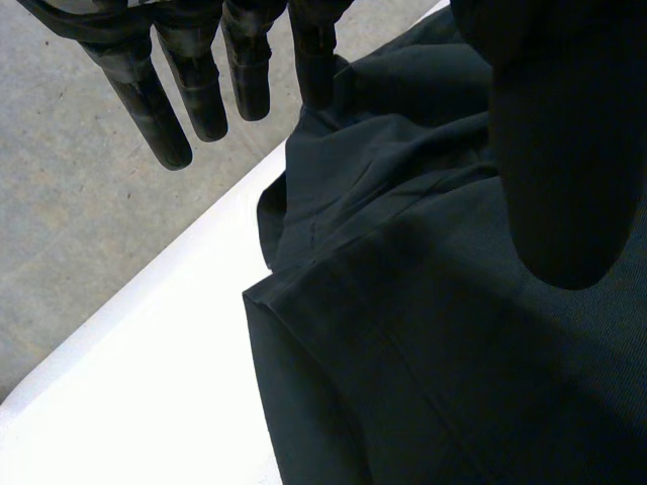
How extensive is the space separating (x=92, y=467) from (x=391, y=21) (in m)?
0.82

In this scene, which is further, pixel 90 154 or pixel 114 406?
pixel 90 154

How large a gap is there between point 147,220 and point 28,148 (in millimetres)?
186

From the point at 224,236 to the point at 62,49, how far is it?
364 millimetres

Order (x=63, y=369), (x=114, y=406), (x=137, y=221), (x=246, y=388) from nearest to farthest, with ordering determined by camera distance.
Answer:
(x=246, y=388)
(x=114, y=406)
(x=63, y=369)
(x=137, y=221)

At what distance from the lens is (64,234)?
60.3cm

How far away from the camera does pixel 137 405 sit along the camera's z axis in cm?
31.2

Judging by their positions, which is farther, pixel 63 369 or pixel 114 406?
pixel 63 369

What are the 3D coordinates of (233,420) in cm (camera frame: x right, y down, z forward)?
(-5.3, 10.2, 23.1)

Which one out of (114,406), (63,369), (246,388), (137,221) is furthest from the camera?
(137,221)

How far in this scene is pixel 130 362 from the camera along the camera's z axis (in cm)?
38.9

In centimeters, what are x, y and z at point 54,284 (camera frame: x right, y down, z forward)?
(-42.0, 6.0, 61.1)

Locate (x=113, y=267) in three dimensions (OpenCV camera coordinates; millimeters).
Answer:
(-343, 35, 642)

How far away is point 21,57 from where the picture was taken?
538mm

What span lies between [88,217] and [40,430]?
0.33m

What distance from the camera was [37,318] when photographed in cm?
61.1

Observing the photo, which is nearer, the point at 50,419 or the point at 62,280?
the point at 50,419

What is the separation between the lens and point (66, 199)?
1.950 feet

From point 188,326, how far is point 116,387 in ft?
0.28

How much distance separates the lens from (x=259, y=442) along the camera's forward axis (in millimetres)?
206

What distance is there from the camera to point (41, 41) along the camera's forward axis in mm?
544

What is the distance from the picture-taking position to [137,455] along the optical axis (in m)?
0.26

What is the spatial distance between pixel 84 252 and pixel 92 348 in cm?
18.6
